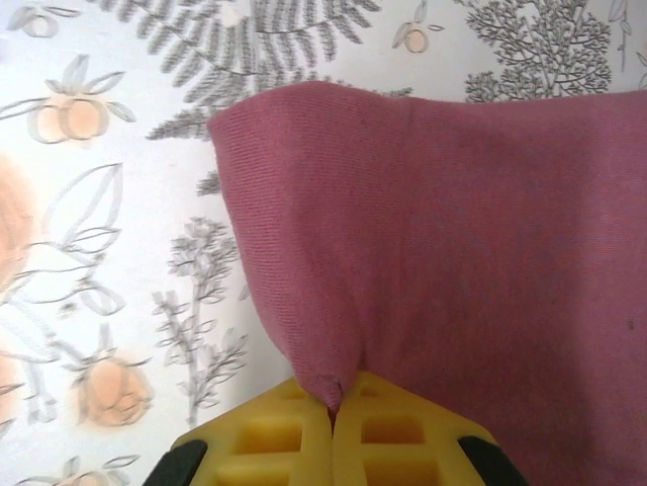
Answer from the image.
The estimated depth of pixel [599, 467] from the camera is 13.0 cm.
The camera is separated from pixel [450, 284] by 11.6 cm.
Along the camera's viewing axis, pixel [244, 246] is 8.1 cm out.
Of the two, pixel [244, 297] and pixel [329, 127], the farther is pixel [244, 297].
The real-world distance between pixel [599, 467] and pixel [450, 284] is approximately 8.4 cm.
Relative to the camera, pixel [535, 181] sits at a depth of 12.4 cm.
